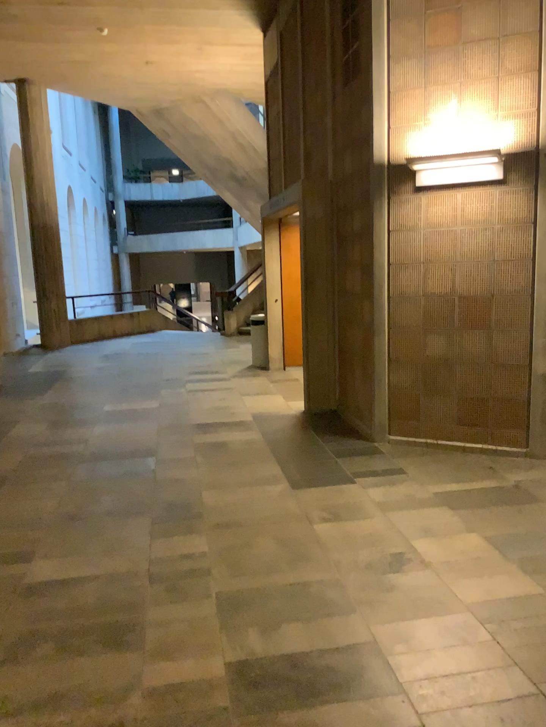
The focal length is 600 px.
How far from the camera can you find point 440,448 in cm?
462

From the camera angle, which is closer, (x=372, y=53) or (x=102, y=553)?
(x=102, y=553)

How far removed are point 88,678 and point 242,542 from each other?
1158 millimetres

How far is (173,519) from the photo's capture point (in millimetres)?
3520

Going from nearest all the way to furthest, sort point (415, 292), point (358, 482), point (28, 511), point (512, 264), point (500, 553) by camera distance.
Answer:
1. point (500, 553)
2. point (28, 511)
3. point (358, 482)
4. point (512, 264)
5. point (415, 292)

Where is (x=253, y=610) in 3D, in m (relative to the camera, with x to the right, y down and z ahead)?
(-0.08, 1.09, 2.58)

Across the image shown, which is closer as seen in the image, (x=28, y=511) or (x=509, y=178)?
(x=28, y=511)

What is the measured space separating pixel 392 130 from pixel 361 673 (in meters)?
3.71

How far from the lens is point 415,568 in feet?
9.47

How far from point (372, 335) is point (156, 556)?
2.55 metres

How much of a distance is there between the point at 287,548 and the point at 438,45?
359cm

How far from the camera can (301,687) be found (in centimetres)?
211

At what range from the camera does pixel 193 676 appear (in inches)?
86.3

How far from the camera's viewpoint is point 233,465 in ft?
14.5

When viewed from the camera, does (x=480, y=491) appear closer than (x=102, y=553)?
No

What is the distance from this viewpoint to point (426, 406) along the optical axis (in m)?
4.77

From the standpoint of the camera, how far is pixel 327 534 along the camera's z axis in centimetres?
329

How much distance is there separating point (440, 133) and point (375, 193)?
619mm

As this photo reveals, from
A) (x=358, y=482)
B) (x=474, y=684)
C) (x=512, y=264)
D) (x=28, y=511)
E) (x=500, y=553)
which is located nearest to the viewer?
(x=474, y=684)

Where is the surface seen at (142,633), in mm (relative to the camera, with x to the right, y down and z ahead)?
(-526, 1129, 2449)

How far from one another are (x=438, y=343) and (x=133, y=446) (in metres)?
2.55

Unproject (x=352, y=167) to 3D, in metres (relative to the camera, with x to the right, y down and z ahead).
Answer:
(0.66, -1.54, 4.95)

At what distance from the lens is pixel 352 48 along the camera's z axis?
473 centimetres
